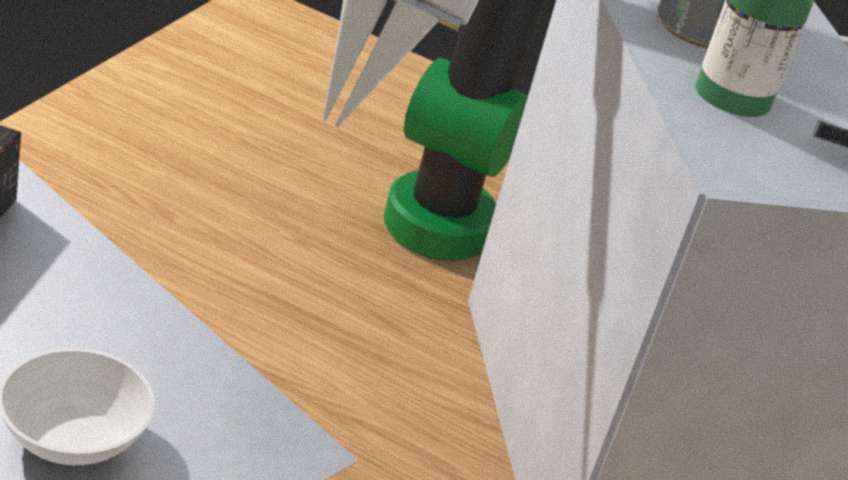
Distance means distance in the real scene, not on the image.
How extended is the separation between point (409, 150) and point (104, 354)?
19.00 inches

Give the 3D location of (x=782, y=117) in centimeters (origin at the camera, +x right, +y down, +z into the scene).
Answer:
(22.9, -7.8, 95.3)

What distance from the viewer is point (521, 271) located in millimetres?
1166

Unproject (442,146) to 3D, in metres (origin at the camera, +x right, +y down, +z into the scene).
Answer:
(0.016, -0.081, 1.298)

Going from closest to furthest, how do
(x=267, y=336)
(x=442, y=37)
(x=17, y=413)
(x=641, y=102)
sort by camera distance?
(x=641, y=102), (x=17, y=413), (x=267, y=336), (x=442, y=37)

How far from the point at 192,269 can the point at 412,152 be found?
313 mm

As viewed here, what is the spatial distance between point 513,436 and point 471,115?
11.37 inches

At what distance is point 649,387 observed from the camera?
0.935 m

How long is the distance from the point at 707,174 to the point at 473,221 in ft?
1.603

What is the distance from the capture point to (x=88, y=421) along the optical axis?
108.3 centimetres

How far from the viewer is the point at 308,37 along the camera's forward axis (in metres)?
1.633

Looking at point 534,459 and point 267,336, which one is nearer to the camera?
point 534,459

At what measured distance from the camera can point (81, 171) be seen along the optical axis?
134.0 centimetres

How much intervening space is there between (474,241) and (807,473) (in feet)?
1.405

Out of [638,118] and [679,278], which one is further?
[638,118]

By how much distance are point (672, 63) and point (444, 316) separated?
1.245ft

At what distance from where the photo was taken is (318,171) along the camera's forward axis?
1.422 metres

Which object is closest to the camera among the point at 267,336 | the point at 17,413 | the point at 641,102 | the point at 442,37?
the point at 641,102

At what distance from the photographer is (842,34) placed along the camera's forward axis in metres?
3.639

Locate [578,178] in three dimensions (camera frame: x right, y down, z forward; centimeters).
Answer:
(10.9, -4.4, 105.6)

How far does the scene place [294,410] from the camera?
1.145m

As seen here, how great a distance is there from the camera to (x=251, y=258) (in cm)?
128.9

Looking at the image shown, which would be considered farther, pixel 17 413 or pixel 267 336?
pixel 267 336
